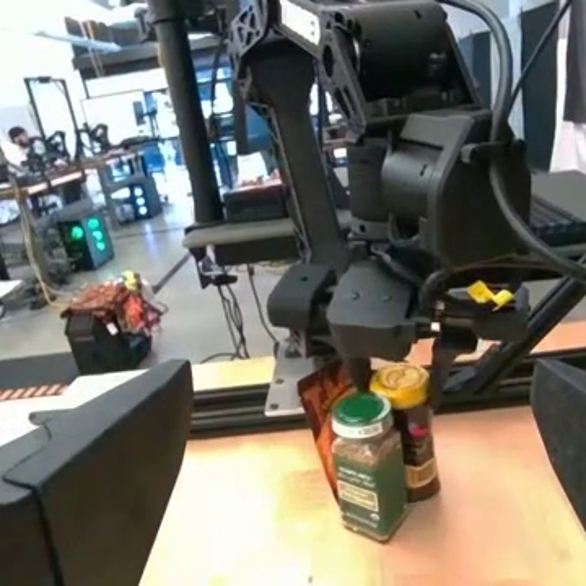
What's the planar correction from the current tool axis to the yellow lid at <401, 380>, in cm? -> right by 5.4 cm / down by 14.5 cm
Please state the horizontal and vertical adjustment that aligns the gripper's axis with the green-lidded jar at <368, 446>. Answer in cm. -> right by 2.6 cm / down by 17.4 cm
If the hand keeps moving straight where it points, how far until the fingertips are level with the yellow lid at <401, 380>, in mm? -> 268 mm
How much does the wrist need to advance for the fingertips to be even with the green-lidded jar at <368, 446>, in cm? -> 22.2 cm
